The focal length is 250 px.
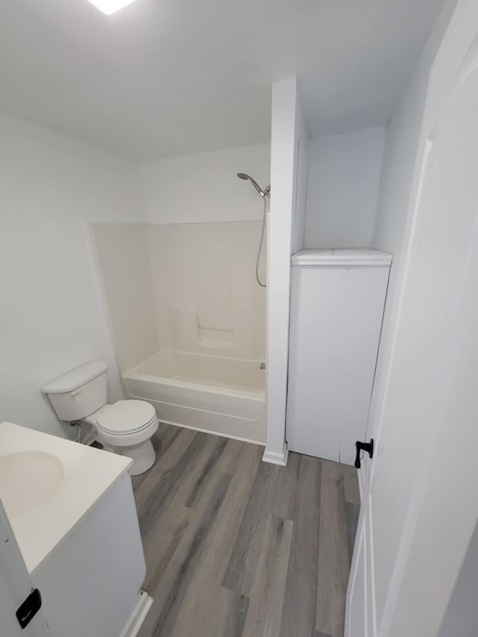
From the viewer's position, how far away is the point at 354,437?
1711mm

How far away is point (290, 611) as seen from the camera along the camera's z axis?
3.59 feet

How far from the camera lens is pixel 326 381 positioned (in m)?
1.66

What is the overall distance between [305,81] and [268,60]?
0.89 ft

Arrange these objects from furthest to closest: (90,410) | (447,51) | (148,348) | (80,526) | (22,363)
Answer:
(148,348)
(90,410)
(22,363)
(80,526)
(447,51)

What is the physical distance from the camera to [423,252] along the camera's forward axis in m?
0.48

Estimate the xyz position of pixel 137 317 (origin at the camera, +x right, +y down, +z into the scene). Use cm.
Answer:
(-101, -1, 249)

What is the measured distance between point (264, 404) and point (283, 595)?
0.95 meters

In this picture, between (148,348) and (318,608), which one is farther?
(148,348)

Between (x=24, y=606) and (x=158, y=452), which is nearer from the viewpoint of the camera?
(x=24, y=606)

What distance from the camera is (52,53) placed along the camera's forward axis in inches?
39.5

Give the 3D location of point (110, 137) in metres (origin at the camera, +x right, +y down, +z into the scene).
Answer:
(-0.93, -1.31, 1.81)

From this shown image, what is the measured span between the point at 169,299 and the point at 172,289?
0.40 feet

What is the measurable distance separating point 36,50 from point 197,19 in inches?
26.2

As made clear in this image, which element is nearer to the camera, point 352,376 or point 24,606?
point 24,606

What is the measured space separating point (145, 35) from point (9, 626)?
5.38ft

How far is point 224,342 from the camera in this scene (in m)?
2.70

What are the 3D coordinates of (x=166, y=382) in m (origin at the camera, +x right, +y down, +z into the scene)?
(-0.62, 0.55, 2.12)

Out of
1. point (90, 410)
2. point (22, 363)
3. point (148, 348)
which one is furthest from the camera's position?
point (148, 348)

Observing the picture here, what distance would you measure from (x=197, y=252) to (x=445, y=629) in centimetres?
252

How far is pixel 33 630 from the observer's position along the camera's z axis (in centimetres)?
45

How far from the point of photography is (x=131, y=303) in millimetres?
2391

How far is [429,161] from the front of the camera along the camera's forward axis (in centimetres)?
52
